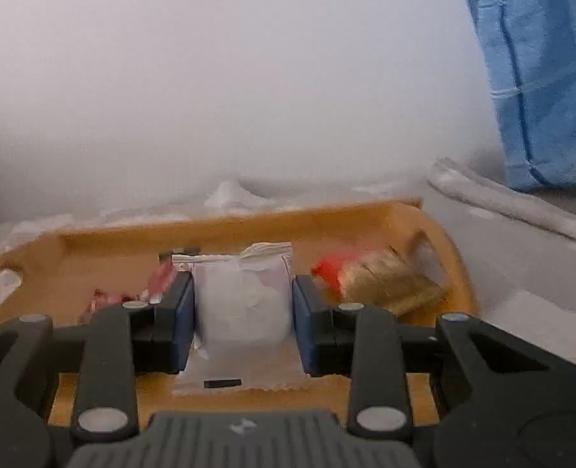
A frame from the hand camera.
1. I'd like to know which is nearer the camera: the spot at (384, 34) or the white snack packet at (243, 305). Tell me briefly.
Closer: the white snack packet at (243, 305)
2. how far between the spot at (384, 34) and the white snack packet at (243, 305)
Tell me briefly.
Approximately 500 mm.
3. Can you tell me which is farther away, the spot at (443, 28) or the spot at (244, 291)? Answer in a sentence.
The spot at (443, 28) lies farther out.
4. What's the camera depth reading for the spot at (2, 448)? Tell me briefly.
Approximately 48 mm.
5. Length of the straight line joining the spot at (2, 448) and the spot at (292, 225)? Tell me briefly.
Around 375 mm.
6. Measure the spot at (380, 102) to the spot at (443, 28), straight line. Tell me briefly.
Around 125 mm.
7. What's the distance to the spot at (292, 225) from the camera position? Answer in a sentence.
That's 419 mm.
